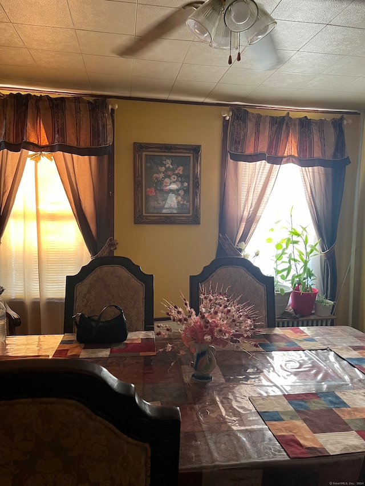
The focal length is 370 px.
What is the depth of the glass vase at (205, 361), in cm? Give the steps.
Opposite edges: (206, 345), (202, 381)
True span ~ 14.0 cm
Span in the image = sqrt((206 - 202)**2 + (381 - 345)**2) = 36 px
Depth = focal length * true span / span in the image = 370 * 14.0 / 36 = 143.9 cm
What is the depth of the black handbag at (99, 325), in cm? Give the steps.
Opposite edges: (74, 324), (127, 324)
True span ~ 25.2 cm
Span in the image = 127 - 74 = 53 px
Depth = focal length * true span / span in the image = 370 * 25.2 / 53 = 175.9 cm
